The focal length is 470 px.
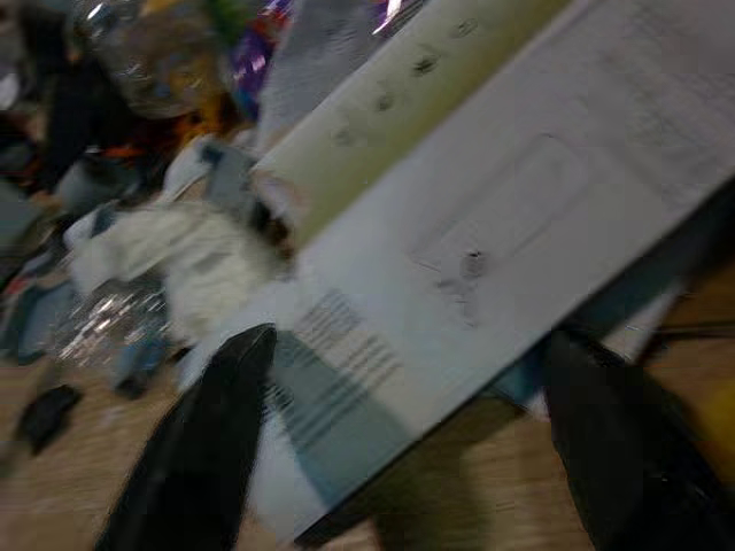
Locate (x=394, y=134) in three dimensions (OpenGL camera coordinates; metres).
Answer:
(0.007, 0.034, -0.117)

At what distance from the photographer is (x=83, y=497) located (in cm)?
16.3

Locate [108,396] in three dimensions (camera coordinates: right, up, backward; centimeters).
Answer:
(-10.6, -5.2, -18.9)

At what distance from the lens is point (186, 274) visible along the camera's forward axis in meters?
0.162

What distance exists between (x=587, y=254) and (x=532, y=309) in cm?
1.6

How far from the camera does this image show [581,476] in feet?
0.289

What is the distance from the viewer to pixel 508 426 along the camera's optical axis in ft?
0.359

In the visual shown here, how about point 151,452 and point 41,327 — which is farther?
point 41,327

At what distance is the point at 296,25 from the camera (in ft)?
0.570

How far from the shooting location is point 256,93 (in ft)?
0.687

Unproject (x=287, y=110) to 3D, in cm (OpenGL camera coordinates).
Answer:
(-3.1, 6.2, -18.1)

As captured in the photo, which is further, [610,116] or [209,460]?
[610,116]

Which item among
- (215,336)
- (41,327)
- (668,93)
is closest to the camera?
(668,93)

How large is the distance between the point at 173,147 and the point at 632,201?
0.932 feet

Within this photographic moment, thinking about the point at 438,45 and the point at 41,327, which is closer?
the point at 438,45

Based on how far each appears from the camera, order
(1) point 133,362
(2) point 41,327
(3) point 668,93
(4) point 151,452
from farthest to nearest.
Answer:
(2) point 41,327 > (1) point 133,362 > (3) point 668,93 > (4) point 151,452

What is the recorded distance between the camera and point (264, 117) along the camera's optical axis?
188 mm

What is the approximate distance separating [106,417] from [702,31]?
221 millimetres

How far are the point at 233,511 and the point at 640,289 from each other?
0.306 ft

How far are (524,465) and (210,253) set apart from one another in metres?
0.119

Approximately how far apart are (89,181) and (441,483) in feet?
0.890

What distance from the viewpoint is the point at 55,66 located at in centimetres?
27.8

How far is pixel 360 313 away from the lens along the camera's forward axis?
10.8 centimetres
